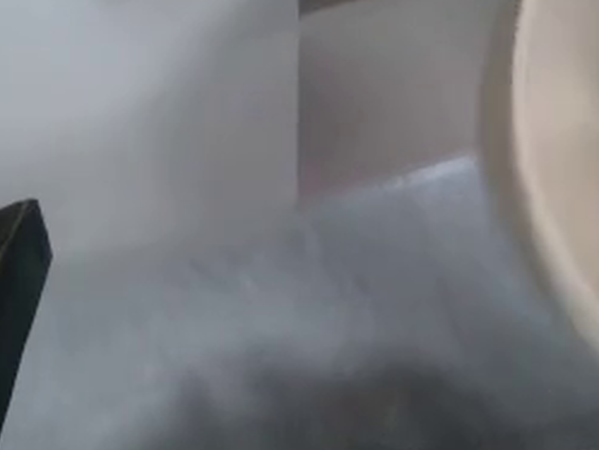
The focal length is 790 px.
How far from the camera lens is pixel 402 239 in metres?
0.764

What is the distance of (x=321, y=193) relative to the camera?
0.746 meters

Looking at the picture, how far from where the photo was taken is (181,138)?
15.86 inches

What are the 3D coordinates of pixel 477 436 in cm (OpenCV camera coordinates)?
(16.5, 19.8, 72.9)

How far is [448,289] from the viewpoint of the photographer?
2.481 ft

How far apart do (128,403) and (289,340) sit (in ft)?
0.524

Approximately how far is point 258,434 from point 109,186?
357mm

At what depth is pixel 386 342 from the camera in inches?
29.21

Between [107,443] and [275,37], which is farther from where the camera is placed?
[107,443]

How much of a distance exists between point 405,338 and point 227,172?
337mm

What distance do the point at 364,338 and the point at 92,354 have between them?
255mm

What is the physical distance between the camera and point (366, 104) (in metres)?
0.666

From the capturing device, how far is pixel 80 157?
38.9cm

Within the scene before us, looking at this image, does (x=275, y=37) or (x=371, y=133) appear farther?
(x=371, y=133)

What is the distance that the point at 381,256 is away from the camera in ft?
2.492

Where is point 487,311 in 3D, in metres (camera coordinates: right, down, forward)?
(0.179, 0.083, 0.754)

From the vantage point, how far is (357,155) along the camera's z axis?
680mm

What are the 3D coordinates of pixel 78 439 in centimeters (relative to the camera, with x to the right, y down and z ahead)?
(-20.3, 19.6, 70.5)

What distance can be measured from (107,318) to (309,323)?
19.0 centimetres

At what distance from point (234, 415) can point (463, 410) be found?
0.213 m
